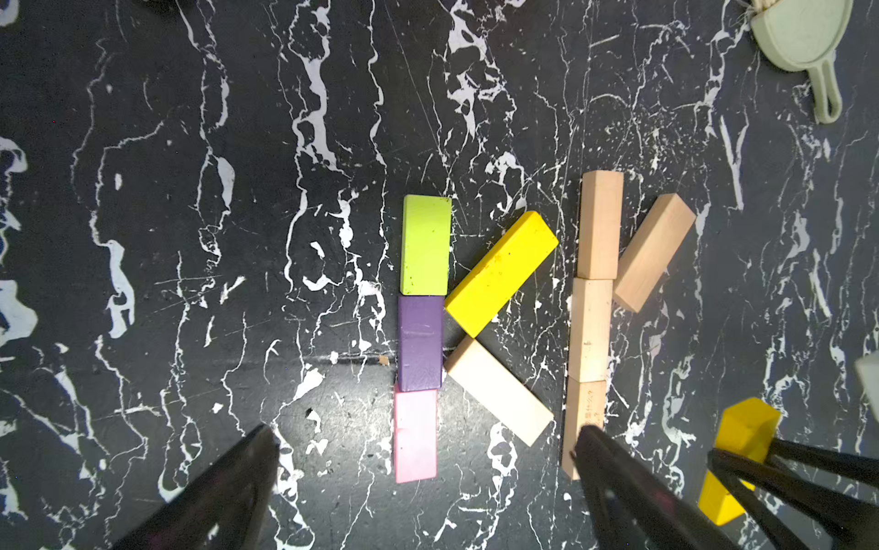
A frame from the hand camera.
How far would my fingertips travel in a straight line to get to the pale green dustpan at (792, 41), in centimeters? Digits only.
42.1
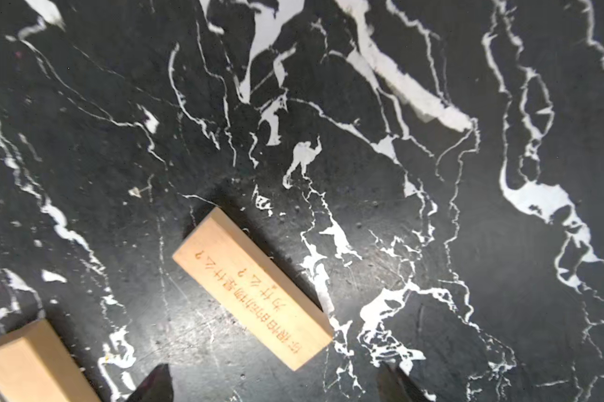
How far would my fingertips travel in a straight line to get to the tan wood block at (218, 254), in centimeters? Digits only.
5.3
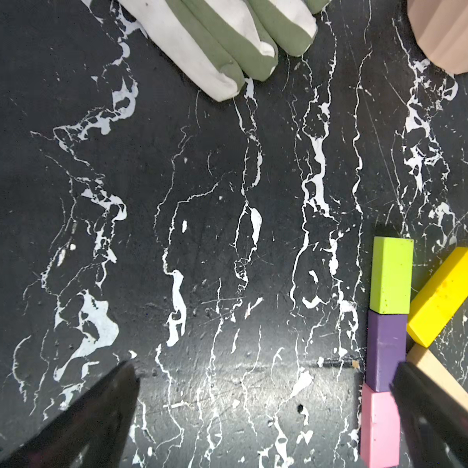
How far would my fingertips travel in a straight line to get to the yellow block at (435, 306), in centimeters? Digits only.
20.0
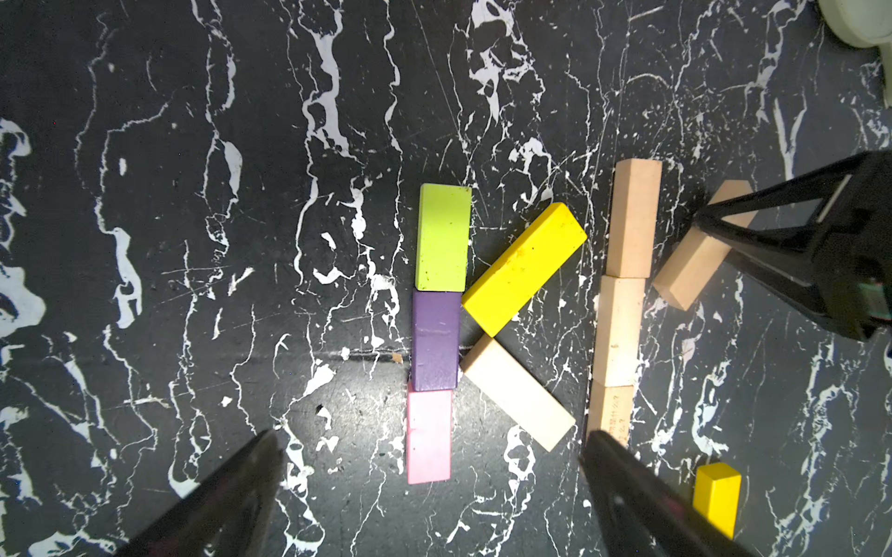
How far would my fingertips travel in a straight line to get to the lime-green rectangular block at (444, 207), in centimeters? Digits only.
12.7
